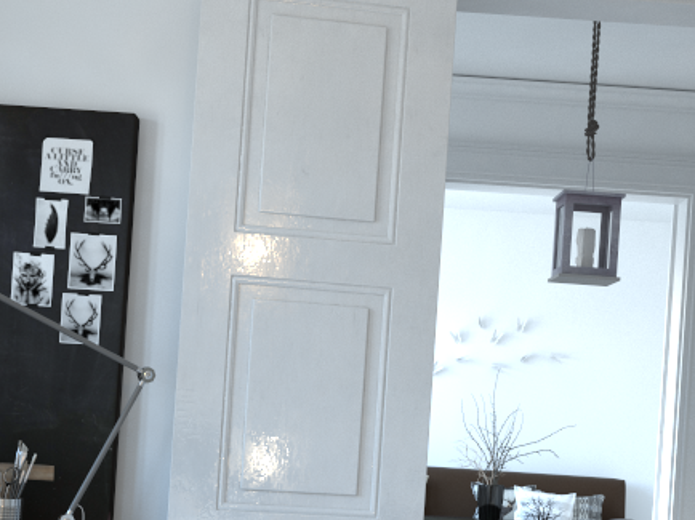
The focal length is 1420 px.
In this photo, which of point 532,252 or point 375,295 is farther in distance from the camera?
point 532,252

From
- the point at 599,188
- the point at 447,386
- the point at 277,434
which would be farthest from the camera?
the point at 447,386

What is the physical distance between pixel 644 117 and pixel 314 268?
364 centimetres

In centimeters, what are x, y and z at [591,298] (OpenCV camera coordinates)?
(186, 29, 1082)

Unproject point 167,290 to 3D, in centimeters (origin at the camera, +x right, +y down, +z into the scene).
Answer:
(-48, 8, 384)

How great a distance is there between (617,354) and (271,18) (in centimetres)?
747

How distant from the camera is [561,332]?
35.4 ft

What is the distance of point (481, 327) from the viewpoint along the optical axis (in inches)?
425

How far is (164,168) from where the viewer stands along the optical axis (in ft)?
12.7

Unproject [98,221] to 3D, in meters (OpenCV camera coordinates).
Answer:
(-0.66, -0.10, 3.81)

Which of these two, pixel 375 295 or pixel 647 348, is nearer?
pixel 375 295

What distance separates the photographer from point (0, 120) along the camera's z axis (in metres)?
3.85

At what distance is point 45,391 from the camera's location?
3758 mm

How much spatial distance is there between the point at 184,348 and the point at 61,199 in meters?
0.54

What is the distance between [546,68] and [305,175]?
3.15m

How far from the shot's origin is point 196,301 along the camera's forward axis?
3.66 metres

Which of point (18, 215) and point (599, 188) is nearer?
point (18, 215)

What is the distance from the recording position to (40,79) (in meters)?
3.91

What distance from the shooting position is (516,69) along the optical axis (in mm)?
6706

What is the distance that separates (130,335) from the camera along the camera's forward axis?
3830 mm

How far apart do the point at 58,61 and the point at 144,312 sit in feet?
2.34

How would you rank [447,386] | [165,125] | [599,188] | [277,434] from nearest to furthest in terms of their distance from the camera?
[277,434] < [165,125] < [599,188] < [447,386]

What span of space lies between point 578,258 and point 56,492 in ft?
7.41
